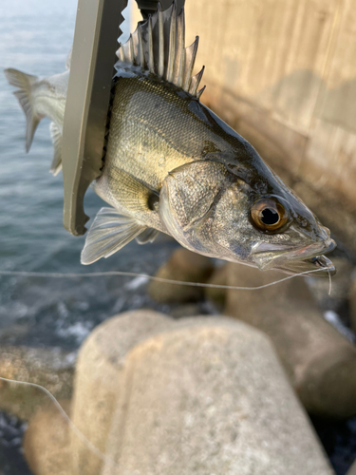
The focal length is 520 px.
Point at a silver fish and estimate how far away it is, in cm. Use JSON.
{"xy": [178, 163], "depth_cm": 25.9}
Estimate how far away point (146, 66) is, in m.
0.274
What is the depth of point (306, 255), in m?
0.234
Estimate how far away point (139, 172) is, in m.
0.270
